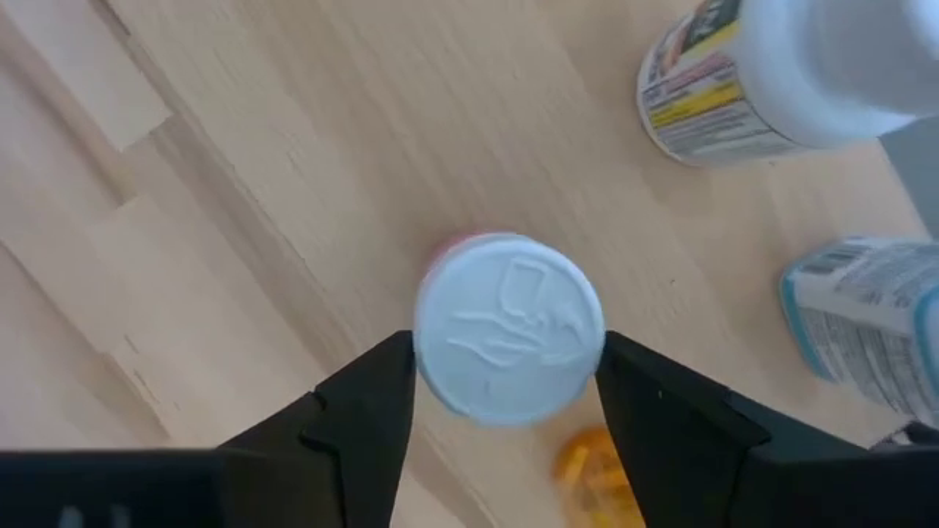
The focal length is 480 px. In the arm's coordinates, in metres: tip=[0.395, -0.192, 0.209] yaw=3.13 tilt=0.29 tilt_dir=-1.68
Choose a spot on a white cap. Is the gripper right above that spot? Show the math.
White cap: at (509, 330)
Going straight down, the gripper lands at: (510, 347)
Gap right in the image ≈ -0.002 m
Gap up in the image ≈ 0.007 m
Image right, in the arm's axes = (cos(yaw), sin(yaw)) = (cos(3.13), sin(3.13)) = (-1.000, 0.012)
Image up, in the arm's axes = (-sin(yaw), cos(yaw)) = (-0.012, -1.000)
Move = gap right × image right + gap up × image up = -0.002 × (-1.000, 0.012) + 0.007 × (-0.012, -1.000) = (0.002, -0.007) m
Goal = tip + move = (0.395, -0.192) + (0.002, -0.007) = (0.397, -0.199) m
Distance to move = √(0.002² + (-0.007)²) = 0.007 m
Lined up (within 0.02 m)? 0.007 < 0.02, so yes
